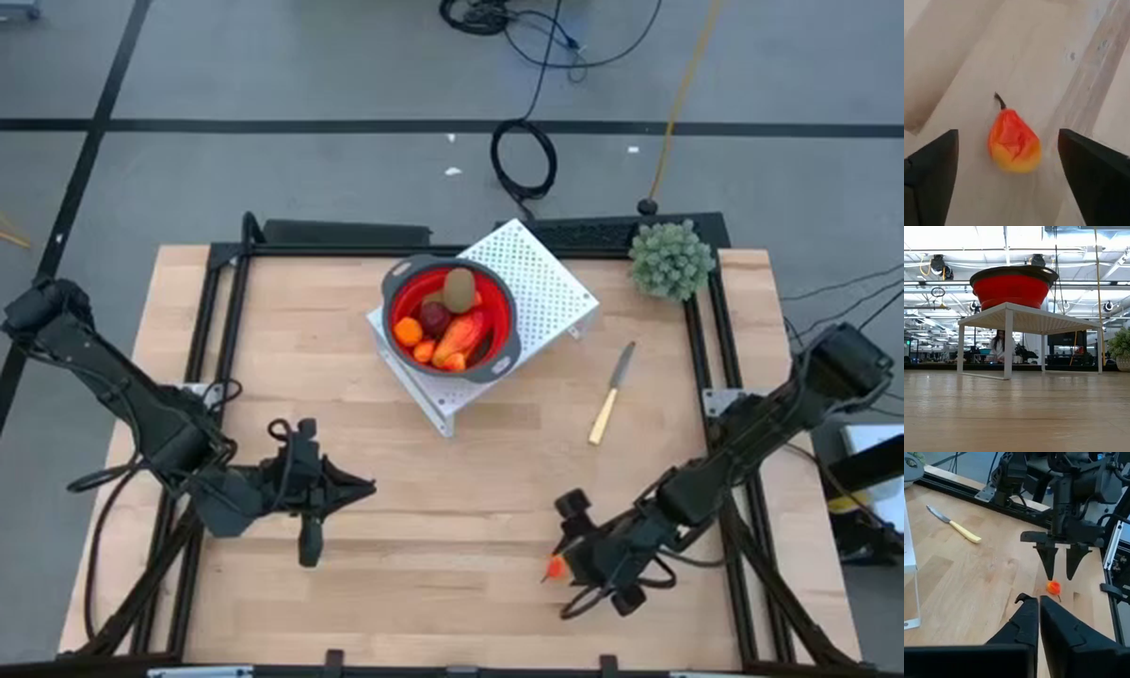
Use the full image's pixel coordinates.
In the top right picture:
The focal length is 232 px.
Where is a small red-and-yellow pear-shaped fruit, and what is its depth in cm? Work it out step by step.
Position in the image: (1014, 141)
Opposite edges: (989, 154), (1024, 123)
Apparent span = sqrt((1024 - 989)**2 + (154 - 123)**2) = 47 px
Real span ~ 2.6 cm
Depth = focal length * real span / apparent span = 232 * 2.6 / 47 = 12.8 cm
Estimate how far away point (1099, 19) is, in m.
0.17
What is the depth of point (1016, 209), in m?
0.13
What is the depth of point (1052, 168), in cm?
13.9
